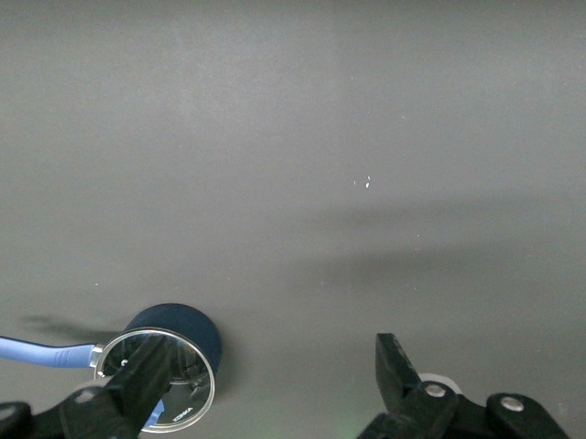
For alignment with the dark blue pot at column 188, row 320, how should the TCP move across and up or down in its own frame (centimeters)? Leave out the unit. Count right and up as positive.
(-15.5, -12.0)
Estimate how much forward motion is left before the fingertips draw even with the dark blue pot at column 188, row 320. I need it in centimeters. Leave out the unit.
36.9
